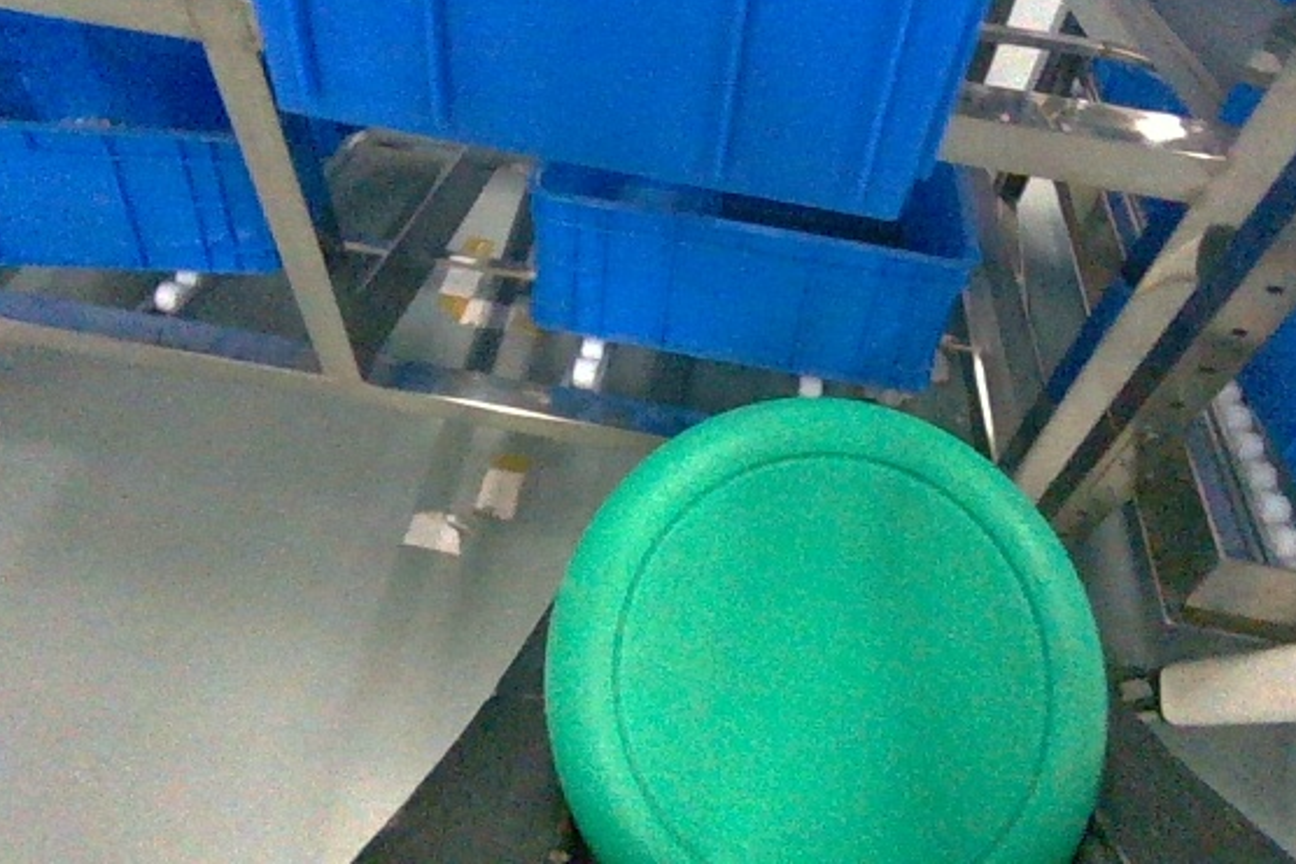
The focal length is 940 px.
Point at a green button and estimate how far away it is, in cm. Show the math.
Location: (826, 643)
Endpoints: (548, 631), (1099, 631)
Span in pixels = 1099 - 548 = 551 px
True span ≈ 4.1 cm
Distance = focal length · true span / span in pixels = 940 · 4.1 / 551 = 7.0 cm
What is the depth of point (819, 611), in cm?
6.9
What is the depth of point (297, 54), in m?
0.423
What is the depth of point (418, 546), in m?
1.052
